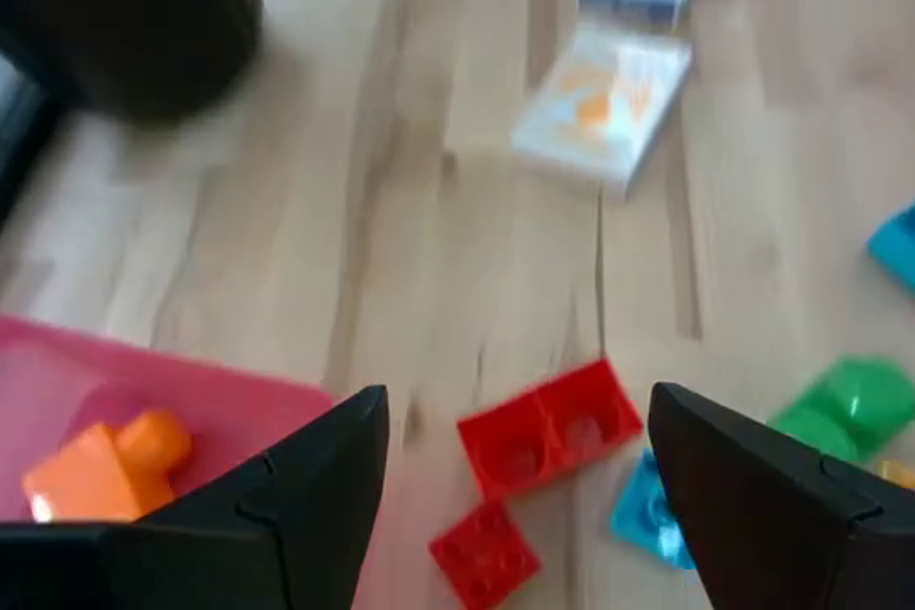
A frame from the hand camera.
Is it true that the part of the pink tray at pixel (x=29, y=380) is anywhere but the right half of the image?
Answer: yes
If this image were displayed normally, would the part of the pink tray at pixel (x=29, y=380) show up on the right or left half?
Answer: left
